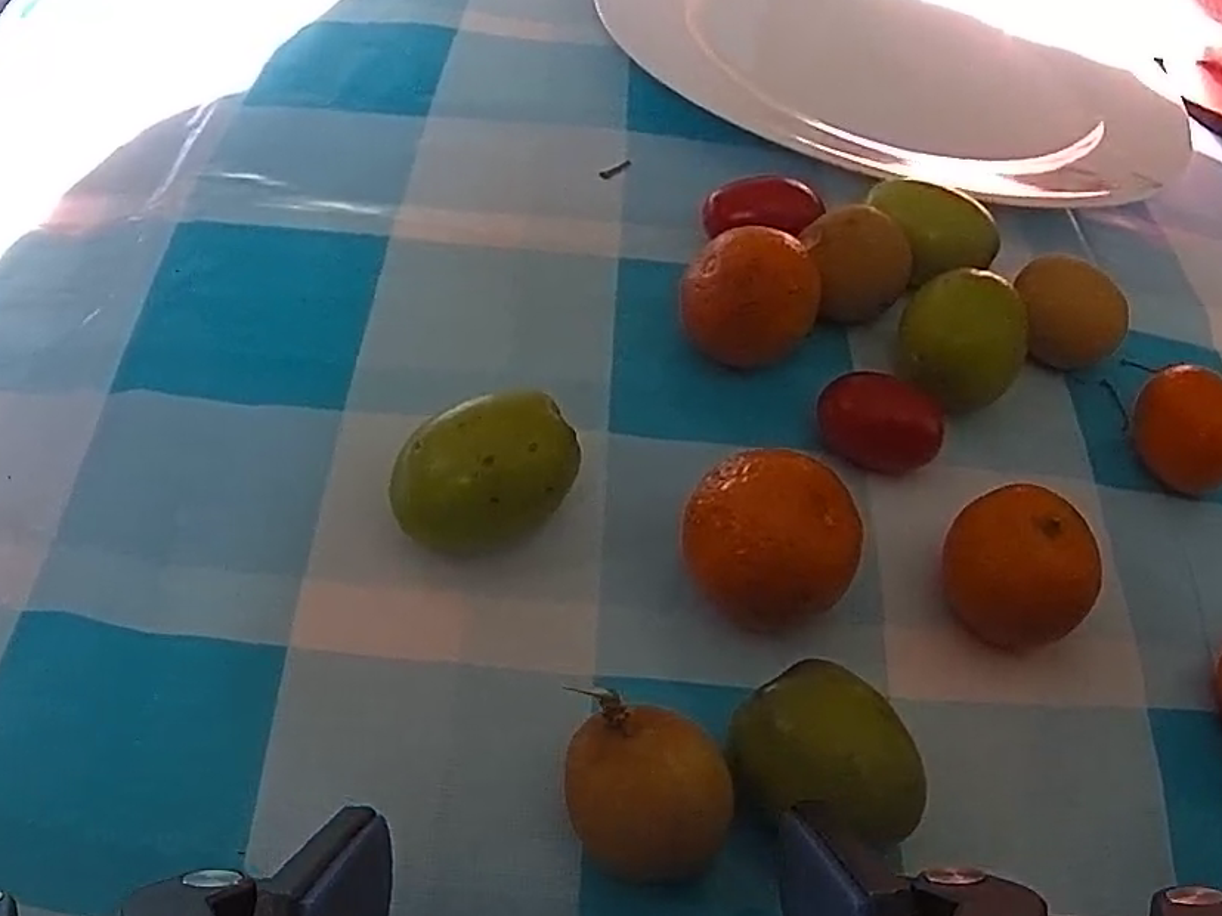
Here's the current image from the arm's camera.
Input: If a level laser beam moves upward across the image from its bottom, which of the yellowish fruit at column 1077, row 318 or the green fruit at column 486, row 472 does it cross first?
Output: the green fruit
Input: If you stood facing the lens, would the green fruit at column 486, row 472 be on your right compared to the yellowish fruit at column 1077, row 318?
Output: yes
